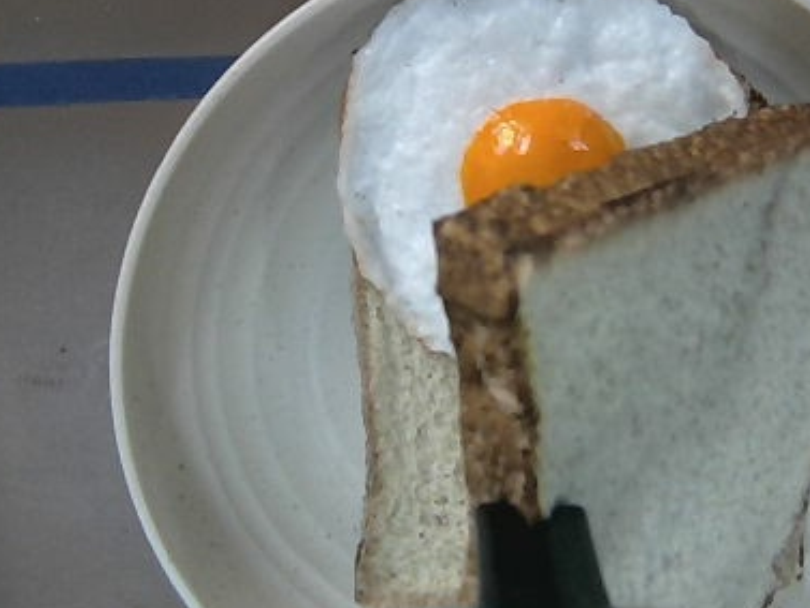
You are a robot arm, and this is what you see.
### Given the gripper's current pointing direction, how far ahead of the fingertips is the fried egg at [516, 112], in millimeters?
About 58 mm along the axis.

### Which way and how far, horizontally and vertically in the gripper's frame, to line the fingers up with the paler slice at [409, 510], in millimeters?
It's 23 mm left and 22 mm down in the gripper's frame.

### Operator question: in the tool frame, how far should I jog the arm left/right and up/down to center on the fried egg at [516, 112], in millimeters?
In the end effector's frame, pointing the fingers straight at the fried egg at [516, 112] calls for a shift of 1 mm right and 71 mm up.

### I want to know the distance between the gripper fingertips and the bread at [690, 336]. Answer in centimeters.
4.6 cm in a straight line.

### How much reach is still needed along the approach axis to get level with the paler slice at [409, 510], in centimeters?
Roughly 7.2 cm.

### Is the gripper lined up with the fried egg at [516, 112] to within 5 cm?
no

